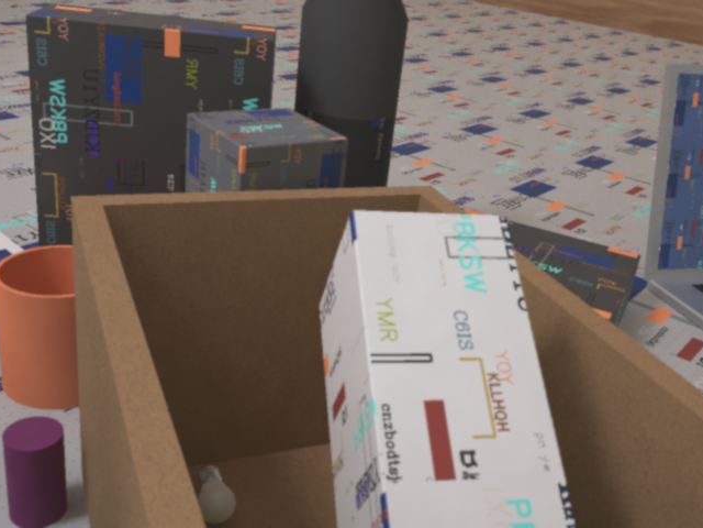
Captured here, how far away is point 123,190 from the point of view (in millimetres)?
627

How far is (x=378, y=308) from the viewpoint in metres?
0.28

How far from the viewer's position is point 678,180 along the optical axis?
0.78m

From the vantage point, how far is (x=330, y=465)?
0.49m

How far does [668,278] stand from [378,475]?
62.7 cm

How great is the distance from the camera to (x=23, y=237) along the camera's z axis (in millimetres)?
754

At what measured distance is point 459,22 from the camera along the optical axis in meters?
2.51

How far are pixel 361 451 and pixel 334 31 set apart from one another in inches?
17.14

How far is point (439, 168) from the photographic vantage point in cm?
108.8

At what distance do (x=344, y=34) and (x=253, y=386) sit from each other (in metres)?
0.30

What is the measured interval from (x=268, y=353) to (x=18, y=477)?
0.14m

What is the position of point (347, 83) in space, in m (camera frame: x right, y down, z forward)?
(-0.003, -0.144, 0.646)

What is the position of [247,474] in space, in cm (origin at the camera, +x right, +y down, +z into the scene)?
(-6.1, 12.4, 48.0)

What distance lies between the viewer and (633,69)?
203.9 centimetres

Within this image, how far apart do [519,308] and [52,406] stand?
13.83 inches

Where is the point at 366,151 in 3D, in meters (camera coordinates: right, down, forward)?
(0.012, -0.094, 0.674)

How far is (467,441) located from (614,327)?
0.11m

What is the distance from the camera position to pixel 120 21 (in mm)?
586
